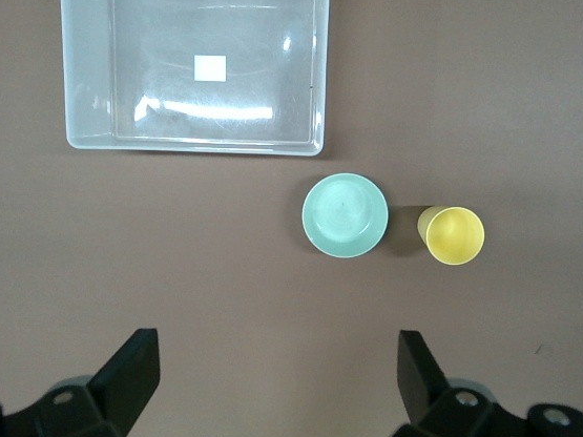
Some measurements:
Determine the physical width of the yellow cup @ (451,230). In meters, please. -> 0.082 m, roughly.
